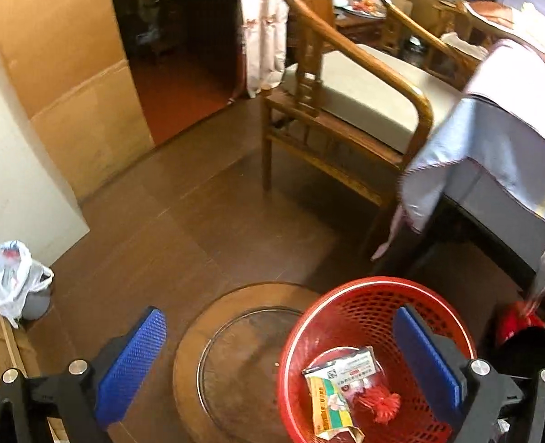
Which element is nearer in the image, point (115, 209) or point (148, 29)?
point (115, 209)

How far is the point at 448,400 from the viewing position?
53 mm

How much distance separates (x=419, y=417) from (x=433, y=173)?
0.872 ft

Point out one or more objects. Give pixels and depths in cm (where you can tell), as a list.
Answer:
- small red scrap (379, 404): 27.7 cm
- red basket (375, 306): 28.8 cm
- round wooden disc (207, 347): 38.9 cm
- flattened carton (333, 391): 30.1 cm
- wooden chair (352, 106): 61.1 cm
- white plastic bag (9, 276)

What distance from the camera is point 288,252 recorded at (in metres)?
0.920

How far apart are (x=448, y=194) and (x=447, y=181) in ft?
0.051

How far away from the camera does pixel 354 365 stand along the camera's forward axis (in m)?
0.327

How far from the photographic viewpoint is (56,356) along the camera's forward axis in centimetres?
65.9

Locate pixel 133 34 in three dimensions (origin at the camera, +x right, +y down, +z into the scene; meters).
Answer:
(-1.620, -2.179, 2.412)

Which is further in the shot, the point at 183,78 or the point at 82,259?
the point at 183,78

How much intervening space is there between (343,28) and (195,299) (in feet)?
5.298

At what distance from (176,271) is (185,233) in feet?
0.509

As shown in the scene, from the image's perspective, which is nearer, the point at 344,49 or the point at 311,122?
the point at 344,49

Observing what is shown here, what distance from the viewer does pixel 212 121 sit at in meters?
1.441

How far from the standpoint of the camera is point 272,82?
66.98 inches

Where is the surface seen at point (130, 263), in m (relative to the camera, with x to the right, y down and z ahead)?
(-0.503, 0.146, 0.891)

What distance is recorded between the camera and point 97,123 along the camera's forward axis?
1.069 m

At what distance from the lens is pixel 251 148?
4.128 feet
